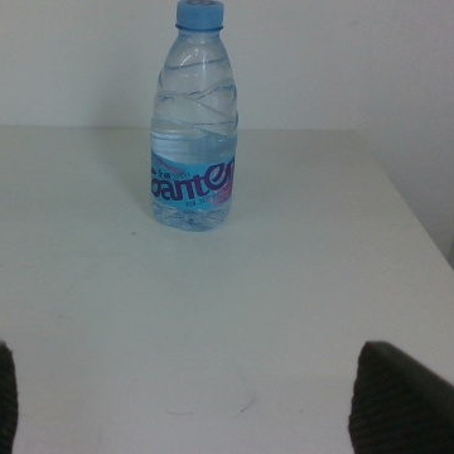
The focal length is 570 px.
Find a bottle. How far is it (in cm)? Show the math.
Pixel: (196, 119)
Endpoints: (154, 115), (236, 115)
Apparent size = 236 - 154 = 82 px
True size ≈ 6.0 cm
Distance = focal length * true size / apparent size = 570 * 6.0 / 82 = 41.7 cm
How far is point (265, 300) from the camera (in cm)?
38.3
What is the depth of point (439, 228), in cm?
70.9
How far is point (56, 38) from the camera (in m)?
0.597
